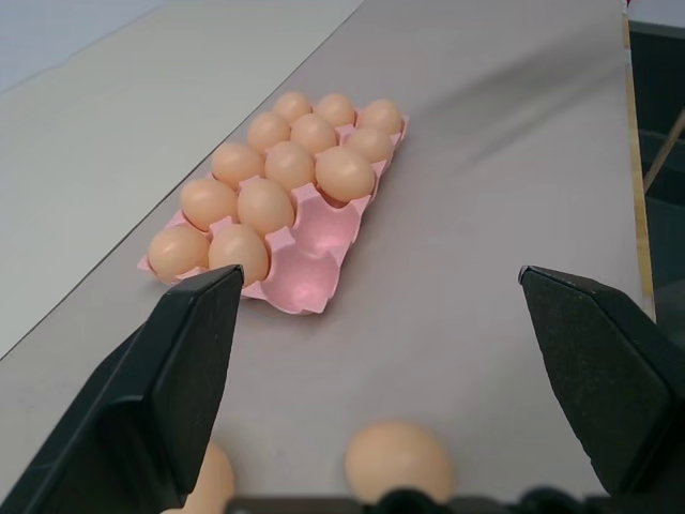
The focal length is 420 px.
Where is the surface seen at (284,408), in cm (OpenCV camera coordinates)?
(-3.2, 8.1, 22.8)

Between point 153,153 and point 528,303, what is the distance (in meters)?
0.418

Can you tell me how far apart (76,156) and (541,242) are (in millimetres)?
451

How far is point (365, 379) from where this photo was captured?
234 millimetres

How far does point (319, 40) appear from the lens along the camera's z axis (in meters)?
0.585

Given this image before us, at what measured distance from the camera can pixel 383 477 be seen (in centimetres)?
17.4

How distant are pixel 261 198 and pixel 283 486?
17.6cm

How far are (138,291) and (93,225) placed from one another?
0.101m

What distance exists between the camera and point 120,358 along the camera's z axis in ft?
0.211

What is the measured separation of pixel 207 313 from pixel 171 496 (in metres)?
0.030

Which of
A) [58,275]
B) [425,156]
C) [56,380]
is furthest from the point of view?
[425,156]

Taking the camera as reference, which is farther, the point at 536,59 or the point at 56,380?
the point at 536,59

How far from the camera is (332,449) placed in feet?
0.694

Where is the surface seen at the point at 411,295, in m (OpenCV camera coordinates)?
(0.044, 0.023, 0.272)

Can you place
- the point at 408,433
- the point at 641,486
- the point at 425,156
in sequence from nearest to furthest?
the point at 641,486, the point at 408,433, the point at 425,156

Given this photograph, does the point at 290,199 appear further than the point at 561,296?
Yes

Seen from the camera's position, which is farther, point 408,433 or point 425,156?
point 425,156

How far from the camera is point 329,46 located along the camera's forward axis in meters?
0.566

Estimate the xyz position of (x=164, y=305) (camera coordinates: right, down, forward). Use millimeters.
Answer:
(-31, 8, 73)

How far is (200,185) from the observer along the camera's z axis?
11.87 inches

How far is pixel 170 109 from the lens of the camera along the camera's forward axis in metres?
0.487

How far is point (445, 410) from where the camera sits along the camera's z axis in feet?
0.716

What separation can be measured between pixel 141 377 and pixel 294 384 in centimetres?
18.4
